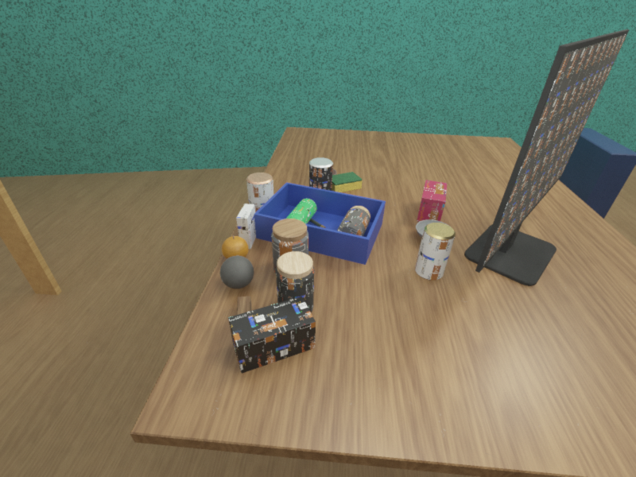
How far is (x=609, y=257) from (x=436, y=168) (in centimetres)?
62.0

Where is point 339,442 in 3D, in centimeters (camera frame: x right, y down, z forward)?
(3.2, 29.7, 49.8)

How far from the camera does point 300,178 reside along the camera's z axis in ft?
4.025

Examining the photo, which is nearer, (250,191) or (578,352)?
(578,352)

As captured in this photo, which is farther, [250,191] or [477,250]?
[250,191]

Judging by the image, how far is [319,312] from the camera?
705 millimetres

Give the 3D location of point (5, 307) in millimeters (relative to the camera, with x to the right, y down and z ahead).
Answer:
(-1660, 365, 1816)

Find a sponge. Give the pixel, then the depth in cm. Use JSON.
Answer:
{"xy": [346, 182], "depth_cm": 112.8}

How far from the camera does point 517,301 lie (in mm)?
743

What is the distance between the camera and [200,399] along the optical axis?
54.6 cm

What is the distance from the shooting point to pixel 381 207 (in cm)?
91.4

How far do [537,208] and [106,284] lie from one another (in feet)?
7.031

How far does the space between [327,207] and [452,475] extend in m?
1.061

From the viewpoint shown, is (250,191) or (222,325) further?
(250,191)

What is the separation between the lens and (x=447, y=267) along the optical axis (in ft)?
2.734

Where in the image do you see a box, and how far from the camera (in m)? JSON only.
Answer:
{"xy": [246, 224], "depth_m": 0.832}

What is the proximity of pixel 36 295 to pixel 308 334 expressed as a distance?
2014mm

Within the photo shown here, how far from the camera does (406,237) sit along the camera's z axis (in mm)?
936

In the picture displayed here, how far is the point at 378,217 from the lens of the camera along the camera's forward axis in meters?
0.877

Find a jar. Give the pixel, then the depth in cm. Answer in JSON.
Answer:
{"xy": [355, 221], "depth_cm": 86.7}
